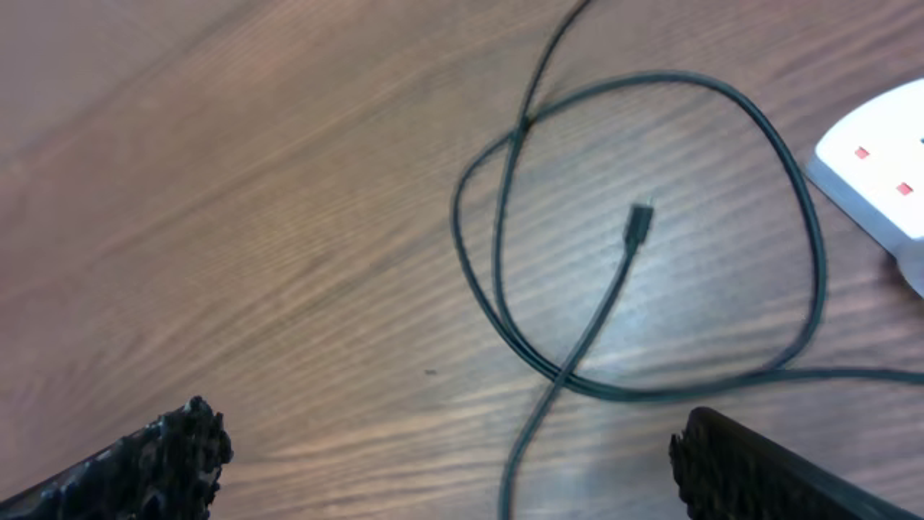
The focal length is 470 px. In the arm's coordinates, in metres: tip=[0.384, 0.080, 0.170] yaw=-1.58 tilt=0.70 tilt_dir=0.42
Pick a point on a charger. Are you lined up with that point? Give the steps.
Charger: at (864, 168)
Going straight down, the gripper lands at: (566, 382)
Error right in the picture ≈ 0.137 m
Error up in the picture ≈ 0.097 m
Picture right, in the arm's axes = (cos(yaw), sin(yaw)) = (cos(-1.58), sin(-1.58)) = (-0.009, -1.000)
Picture up, in the arm's axes = (-sin(yaw), cos(yaw)) = (1.000, -0.009)
Move = error right * picture right + error up * picture up = 0.137 * (-0.009, -1.000) + 0.097 * (1.000, -0.009) = (0.096, -0.138) m
New position = tip + move = (0.384, 0.080) + (0.096, -0.138) = (0.480, -0.058) m
Length of the move = sqrt(0.096^2 + (-0.138)^2) = 0.168 m
Lined up (within 0.02 m)? 0.168 >= 0.02, so no
